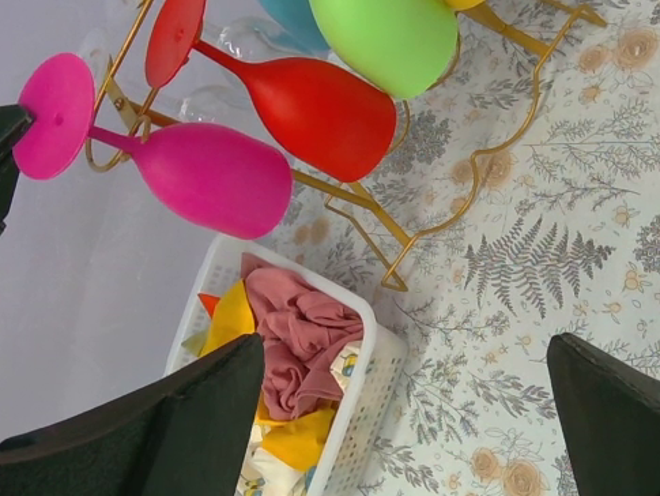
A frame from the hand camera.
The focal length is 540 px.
Aligning the TCP with the red cloth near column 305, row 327 requires a shift to the left.
The red cloth has a depth from the camera of 0.535 m.
